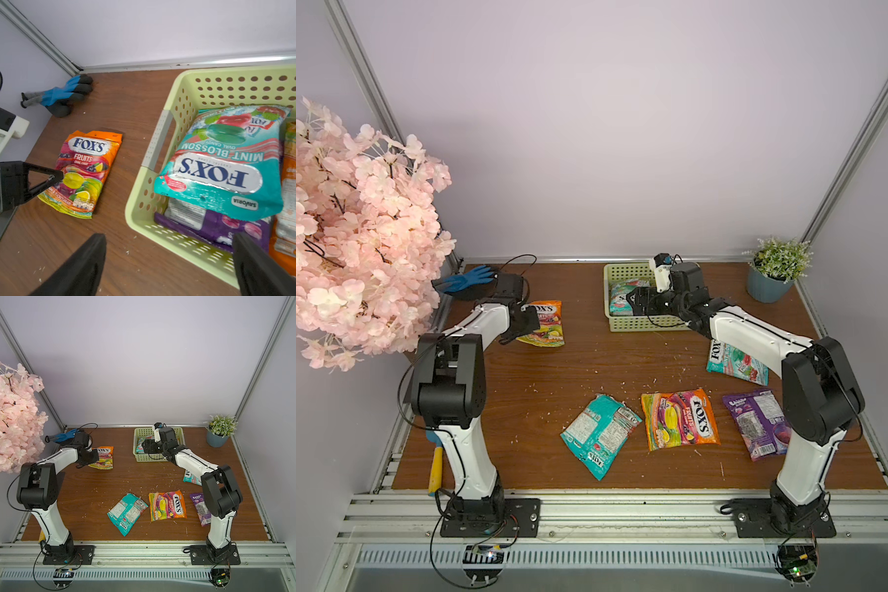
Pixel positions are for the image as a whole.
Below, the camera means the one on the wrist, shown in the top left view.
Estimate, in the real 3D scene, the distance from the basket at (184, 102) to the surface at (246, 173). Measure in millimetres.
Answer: about 137 millimetres
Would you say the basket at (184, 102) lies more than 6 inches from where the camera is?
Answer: yes
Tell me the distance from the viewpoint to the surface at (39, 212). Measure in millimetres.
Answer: about 411 millimetres
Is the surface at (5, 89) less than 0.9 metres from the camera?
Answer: yes
